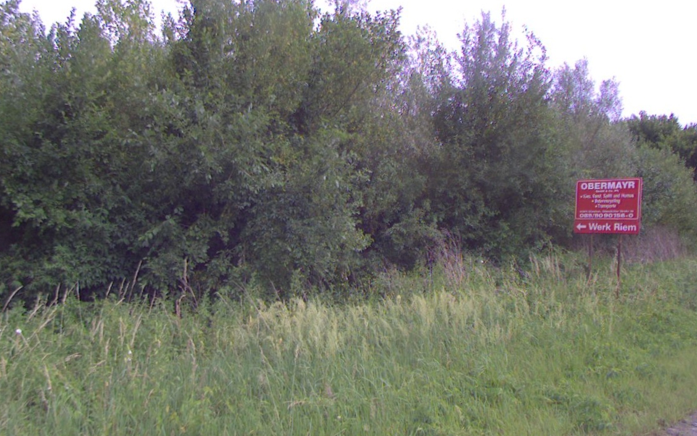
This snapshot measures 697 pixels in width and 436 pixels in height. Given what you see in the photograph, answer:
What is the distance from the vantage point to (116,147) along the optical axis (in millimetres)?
11285

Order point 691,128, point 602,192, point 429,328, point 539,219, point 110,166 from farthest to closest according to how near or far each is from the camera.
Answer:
point 691,128
point 539,219
point 602,192
point 110,166
point 429,328

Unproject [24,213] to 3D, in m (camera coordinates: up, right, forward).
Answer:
(0.08, -5.07, 9.06)

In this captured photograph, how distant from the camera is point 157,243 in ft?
37.8

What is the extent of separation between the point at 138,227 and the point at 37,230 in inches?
80.2

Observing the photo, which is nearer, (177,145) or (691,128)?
(177,145)

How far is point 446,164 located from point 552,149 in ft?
8.60

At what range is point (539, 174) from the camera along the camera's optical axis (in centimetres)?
1663

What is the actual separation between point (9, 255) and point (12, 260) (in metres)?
0.39

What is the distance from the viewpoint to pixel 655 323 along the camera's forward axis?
10199 mm

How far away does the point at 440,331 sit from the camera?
699cm

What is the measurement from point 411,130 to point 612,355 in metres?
10.6

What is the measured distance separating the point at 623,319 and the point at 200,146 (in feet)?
23.2

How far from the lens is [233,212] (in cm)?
1132

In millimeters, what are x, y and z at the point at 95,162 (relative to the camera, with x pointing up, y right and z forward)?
(1042, -4896, 11405)

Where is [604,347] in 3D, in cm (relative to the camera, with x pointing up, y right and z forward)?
(-157, 317, 811)

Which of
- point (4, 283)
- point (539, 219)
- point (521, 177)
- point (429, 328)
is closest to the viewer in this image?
point (429, 328)

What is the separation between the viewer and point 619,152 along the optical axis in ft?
70.0

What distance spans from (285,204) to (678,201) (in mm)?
23523

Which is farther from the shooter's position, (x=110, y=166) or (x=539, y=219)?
(x=539, y=219)

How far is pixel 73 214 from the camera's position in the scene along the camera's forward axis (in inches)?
393

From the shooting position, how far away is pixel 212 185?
440 inches

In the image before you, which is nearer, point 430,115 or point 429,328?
point 429,328
